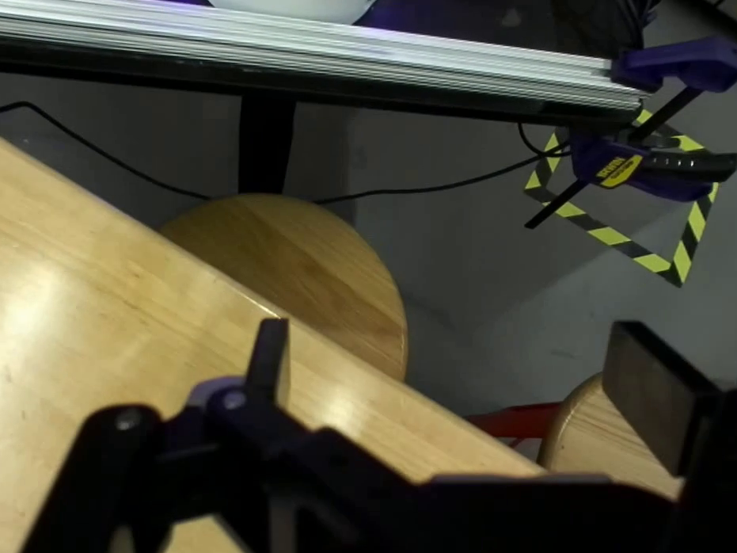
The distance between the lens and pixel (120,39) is 15 in.
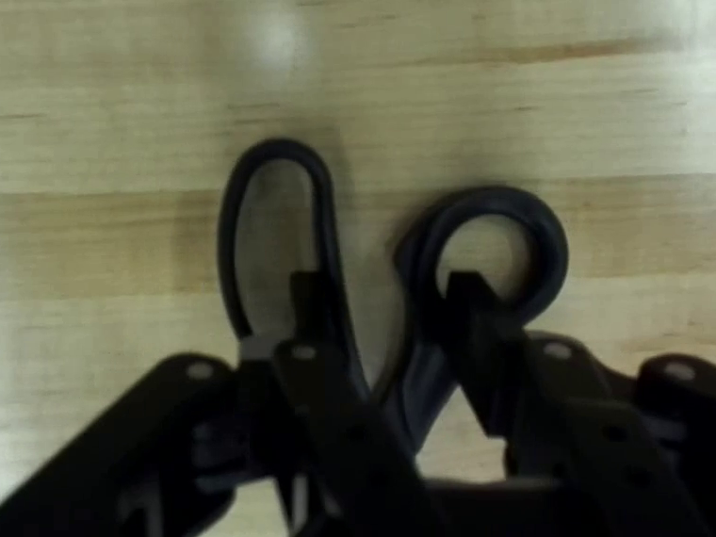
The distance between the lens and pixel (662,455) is 4 in.
